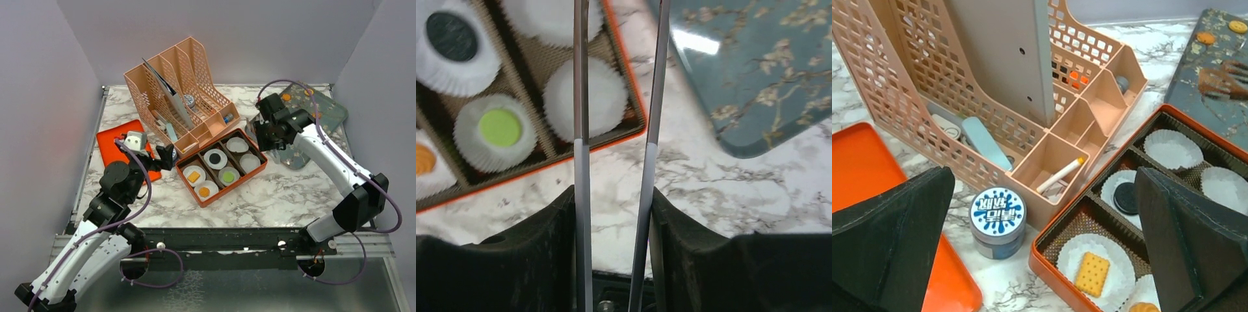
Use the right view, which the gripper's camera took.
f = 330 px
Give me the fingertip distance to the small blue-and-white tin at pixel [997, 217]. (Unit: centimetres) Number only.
23.4
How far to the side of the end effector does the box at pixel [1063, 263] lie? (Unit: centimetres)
right 1.5
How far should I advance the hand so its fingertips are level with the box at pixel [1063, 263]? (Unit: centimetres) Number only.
5.3
